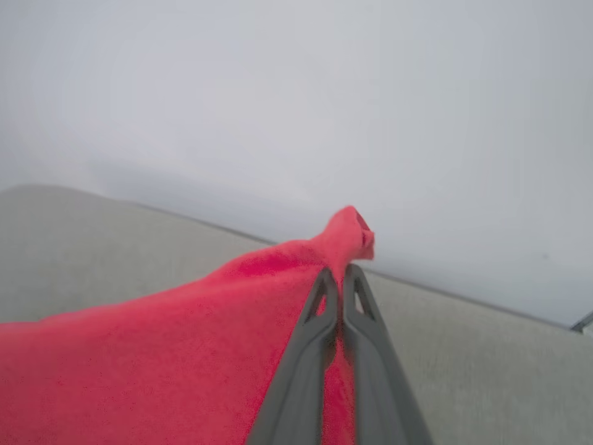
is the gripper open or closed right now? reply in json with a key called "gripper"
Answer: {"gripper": "closed"}
Depth to the pale wall at pixel [248, 92], please.
Answer: 38.4 centimeters
From the camera, how far is point [459, 22]?
Answer: 23.0 centimeters
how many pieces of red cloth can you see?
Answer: there's one piece of red cloth.
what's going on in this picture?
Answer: a dark gripper is pinching a piece of bright red fabric and holding it up over a grey surface, with a pale wall behind.
